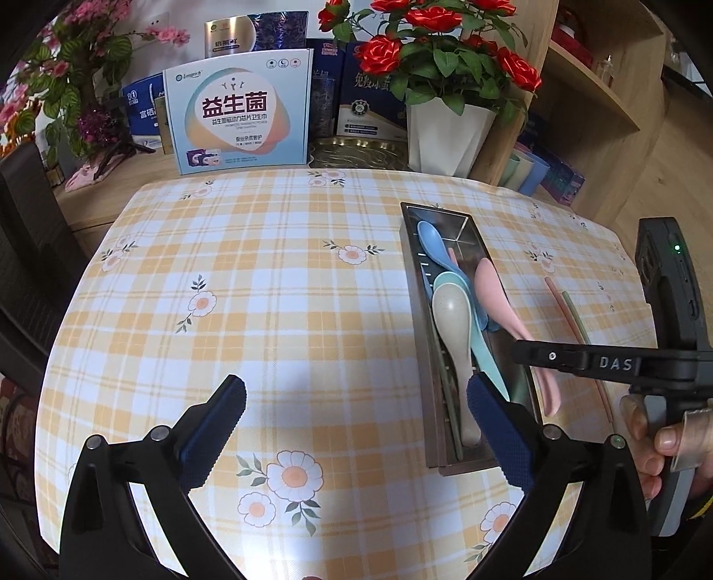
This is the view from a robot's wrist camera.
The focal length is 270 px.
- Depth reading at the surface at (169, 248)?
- 10.9 inches
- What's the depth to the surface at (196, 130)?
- 14.8 inches
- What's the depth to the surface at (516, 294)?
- 11.8 inches
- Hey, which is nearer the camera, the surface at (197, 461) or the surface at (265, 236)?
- the surface at (197, 461)
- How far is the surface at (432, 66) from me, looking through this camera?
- 10.6 inches
